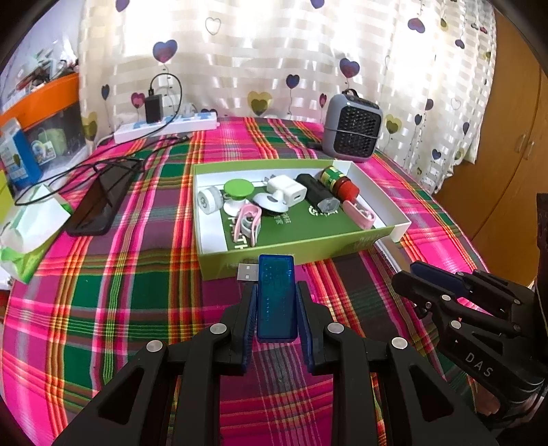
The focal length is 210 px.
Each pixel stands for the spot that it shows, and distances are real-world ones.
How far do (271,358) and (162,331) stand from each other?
0.086 metres

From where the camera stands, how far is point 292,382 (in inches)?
4.87

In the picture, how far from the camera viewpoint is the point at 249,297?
0.331 feet

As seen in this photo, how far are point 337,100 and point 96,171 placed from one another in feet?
1.434

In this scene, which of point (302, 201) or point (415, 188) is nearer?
point (302, 201)

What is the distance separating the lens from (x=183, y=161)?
0.302m

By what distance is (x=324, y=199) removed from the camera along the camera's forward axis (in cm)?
24.4

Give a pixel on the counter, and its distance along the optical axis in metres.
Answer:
(119, 308), 0.137 metres

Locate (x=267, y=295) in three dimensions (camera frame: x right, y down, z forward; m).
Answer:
(-0.003, 0.034, 0.113)

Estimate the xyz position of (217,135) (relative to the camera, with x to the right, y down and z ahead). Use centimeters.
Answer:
(-11.8, -20.5, 40.1)

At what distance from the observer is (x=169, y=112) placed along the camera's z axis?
0.448 m

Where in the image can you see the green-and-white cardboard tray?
(294,251)

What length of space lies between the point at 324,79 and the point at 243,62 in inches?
9.23

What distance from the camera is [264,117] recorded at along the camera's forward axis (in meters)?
0.532

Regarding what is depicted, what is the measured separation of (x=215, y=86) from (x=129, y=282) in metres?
0.502

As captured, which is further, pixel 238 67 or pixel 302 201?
pixel 238 67

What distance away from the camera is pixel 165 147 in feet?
1.121

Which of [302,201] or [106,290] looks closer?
[106,290]

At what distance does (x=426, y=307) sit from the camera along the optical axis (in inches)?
4.15
